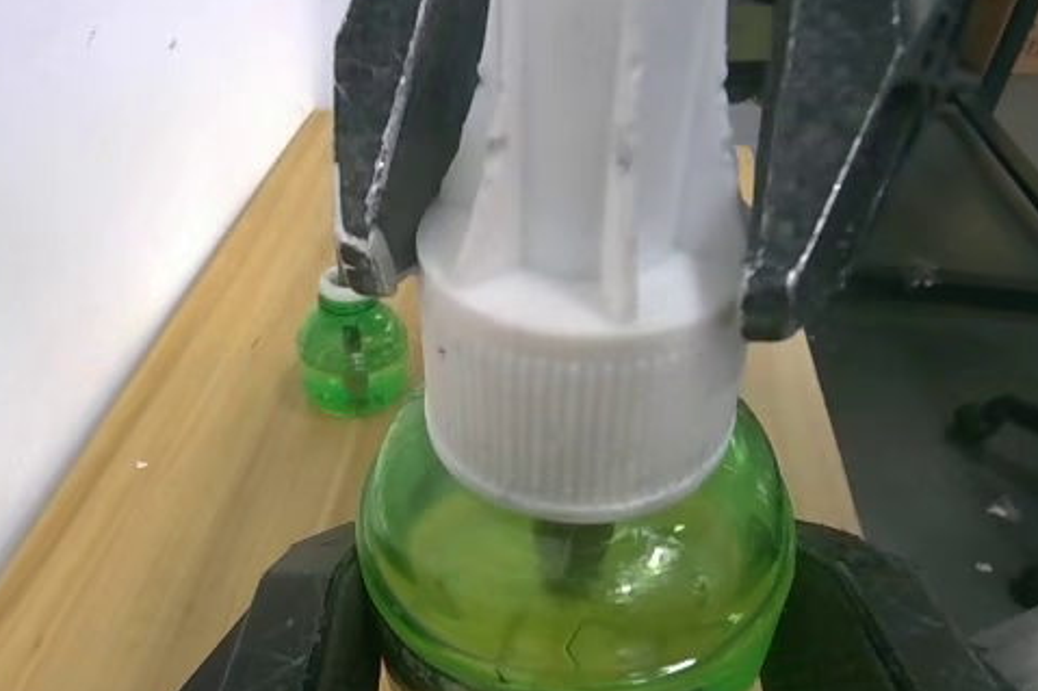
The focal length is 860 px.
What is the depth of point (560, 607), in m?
0.07
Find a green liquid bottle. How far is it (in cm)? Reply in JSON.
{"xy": [573, 663], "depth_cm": 6.8}
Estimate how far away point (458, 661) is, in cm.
7.1
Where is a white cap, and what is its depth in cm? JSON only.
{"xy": [584, 235], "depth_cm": 5.5}
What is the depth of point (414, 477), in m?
0.07
